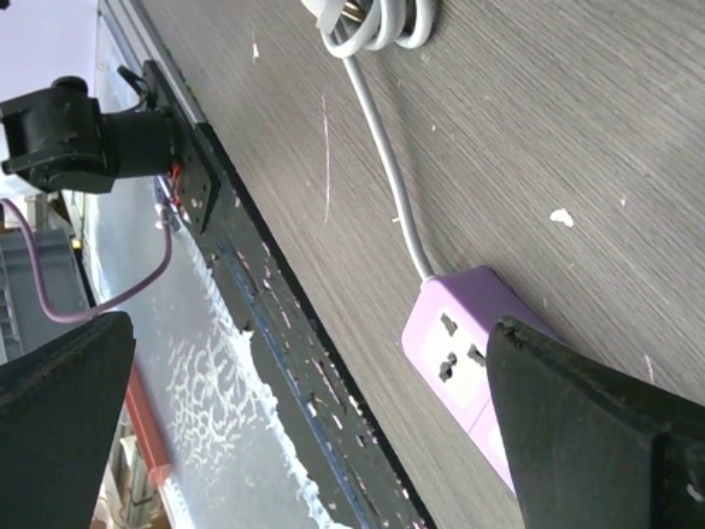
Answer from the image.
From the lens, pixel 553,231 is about 25.3 centimeters away.
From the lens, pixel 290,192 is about 43.0 centimeters away.
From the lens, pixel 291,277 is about 45.4 centimeters away.
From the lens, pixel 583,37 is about 22.7 centimeters away.
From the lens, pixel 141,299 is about 81.2 centimeters away.
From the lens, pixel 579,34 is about 22.9 centimeters away.
